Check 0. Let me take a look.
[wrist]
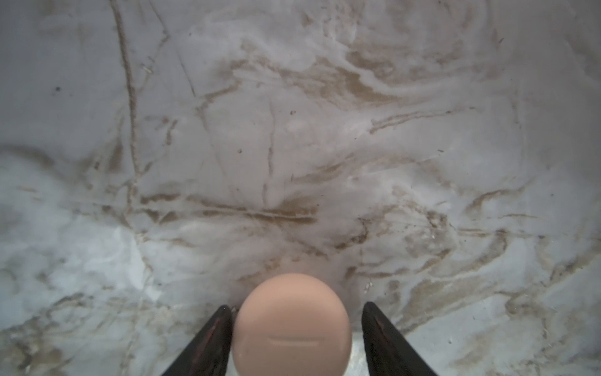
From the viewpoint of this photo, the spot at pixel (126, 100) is 92 mm away.
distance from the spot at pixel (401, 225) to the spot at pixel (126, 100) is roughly 136 mm
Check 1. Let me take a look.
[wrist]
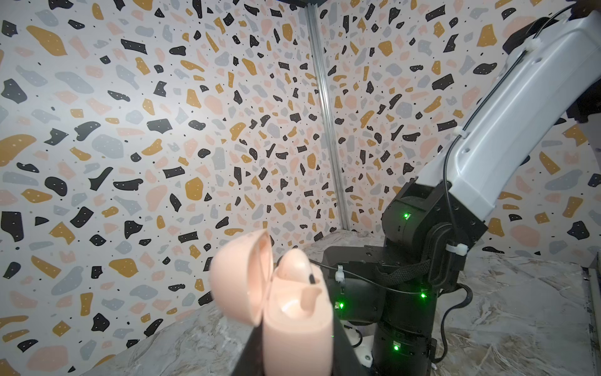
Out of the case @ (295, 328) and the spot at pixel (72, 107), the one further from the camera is the spot at pixel (72, 107).
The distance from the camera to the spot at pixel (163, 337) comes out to 539 mm.
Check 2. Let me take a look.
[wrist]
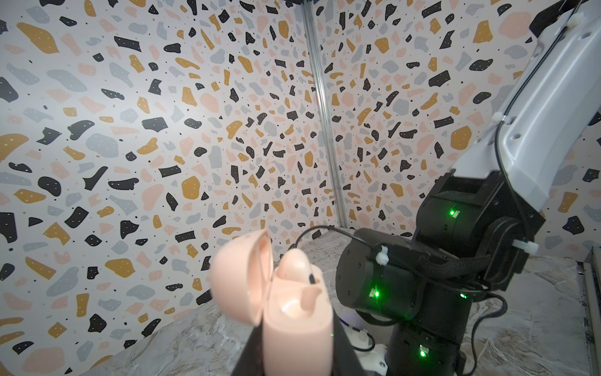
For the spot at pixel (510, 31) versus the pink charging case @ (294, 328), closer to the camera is the pink charging case @ (294, 328).
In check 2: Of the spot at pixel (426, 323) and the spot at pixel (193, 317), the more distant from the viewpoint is the spot at pixel (193, 317).
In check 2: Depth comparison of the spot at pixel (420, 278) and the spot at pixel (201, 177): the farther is the spot at pixel (201, 177).
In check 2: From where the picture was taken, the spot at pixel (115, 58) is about 527 mm away.
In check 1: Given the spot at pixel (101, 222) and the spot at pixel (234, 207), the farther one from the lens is the spot at pixel (234, 207).
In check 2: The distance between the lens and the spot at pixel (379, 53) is 763 mm.
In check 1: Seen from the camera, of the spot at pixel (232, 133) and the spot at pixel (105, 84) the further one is the spot at pixel (232, 133).
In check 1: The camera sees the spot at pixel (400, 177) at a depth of 822 mm.
